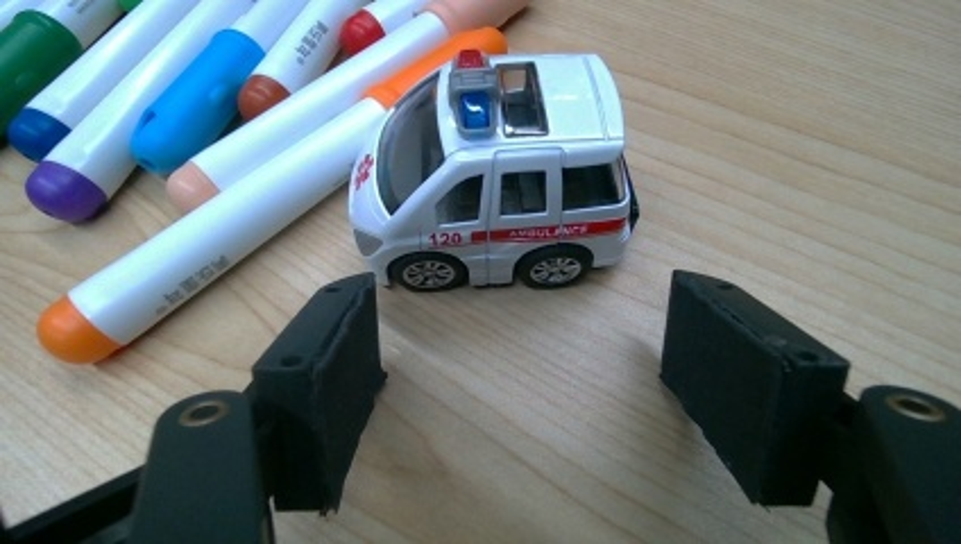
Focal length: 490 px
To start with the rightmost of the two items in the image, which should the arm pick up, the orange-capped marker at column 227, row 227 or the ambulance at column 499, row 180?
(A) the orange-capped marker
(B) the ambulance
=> B
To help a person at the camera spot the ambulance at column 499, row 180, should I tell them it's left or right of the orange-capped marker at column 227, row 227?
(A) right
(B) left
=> A
